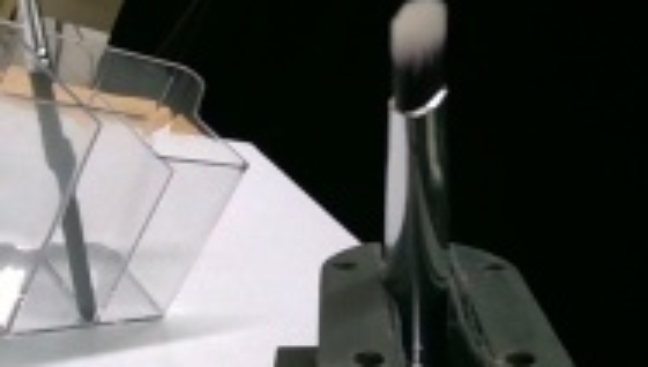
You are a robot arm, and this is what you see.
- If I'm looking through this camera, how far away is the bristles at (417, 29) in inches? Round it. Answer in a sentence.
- The bristles at (417, 29) sits about 3 in away.
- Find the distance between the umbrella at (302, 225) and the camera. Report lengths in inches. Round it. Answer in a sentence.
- No umbrella in view, so I can't say.
